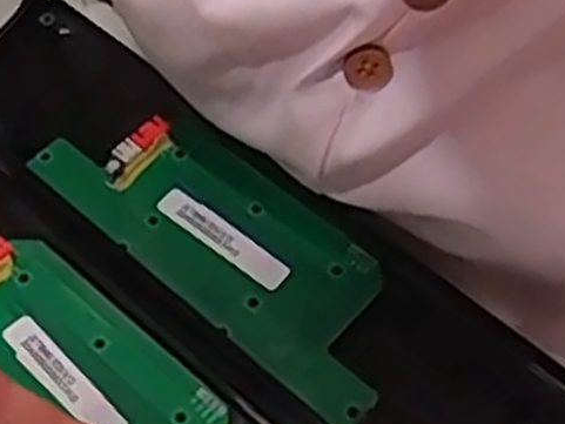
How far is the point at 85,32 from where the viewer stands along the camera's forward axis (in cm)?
34.4

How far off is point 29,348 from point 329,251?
0.322 ft

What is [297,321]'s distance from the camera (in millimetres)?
289

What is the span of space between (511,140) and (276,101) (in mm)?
60

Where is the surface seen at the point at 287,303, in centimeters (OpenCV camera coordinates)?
(0.1, 2.8, 29.2)

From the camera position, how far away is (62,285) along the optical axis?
0.289m

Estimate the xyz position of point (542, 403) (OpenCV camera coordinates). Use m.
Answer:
(0.078, 0.058, 0.290)

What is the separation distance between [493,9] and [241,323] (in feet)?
0.416

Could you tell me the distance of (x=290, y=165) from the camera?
26.1cm

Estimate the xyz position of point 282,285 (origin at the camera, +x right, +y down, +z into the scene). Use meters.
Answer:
(0.000, 0.023, 0.294)

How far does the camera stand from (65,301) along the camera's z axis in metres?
0.286

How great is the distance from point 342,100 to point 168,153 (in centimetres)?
9.9

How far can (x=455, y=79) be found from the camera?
0.216 m

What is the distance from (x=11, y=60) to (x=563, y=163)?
0.204m

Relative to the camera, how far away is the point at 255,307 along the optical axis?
291 millimetres

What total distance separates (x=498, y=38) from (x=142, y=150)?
0.472 ft

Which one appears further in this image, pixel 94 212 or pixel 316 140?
pixel 94 212

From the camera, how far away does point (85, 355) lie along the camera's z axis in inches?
10.88

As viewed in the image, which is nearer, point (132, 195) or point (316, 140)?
point (316, 140)

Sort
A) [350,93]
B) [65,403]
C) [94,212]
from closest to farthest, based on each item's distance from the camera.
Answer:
[350,93] < [65,403] < [94,212]

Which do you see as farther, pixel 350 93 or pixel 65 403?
pixel 65 403

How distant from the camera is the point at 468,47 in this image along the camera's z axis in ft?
0.695

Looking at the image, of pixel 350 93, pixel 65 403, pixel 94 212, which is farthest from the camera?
pixel 94 212
